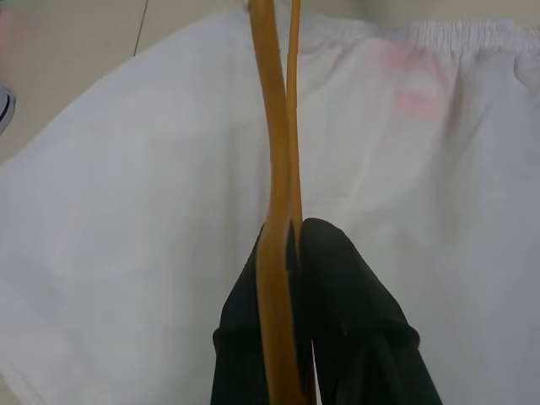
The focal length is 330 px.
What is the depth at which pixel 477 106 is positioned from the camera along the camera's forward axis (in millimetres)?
224

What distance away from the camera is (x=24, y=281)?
0.218 metres

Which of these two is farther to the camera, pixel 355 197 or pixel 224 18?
pixel 224 18

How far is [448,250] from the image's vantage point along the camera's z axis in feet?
0.602

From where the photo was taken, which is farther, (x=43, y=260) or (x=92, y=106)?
(x=92, y=106)

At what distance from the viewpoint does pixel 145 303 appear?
0.196 m

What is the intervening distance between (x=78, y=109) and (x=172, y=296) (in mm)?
197

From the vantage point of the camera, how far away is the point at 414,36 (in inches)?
10.44

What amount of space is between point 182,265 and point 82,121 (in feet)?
0.547

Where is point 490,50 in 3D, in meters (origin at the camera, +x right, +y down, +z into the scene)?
(0.166, -0.115, 0.247)

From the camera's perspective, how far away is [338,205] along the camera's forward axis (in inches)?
8.08

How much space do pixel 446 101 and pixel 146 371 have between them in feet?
0.835

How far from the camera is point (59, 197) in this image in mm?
245

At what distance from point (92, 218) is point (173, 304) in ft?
0.299

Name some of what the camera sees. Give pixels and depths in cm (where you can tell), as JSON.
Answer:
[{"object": "wire", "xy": [275, 126]}, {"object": "shorts", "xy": [126, 211], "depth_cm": 22.9}]

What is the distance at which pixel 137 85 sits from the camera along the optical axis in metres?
0.287

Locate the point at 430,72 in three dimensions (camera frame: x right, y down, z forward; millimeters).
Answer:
(120, -97, 245)

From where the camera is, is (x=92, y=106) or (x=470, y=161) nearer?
(x=470, y=161)
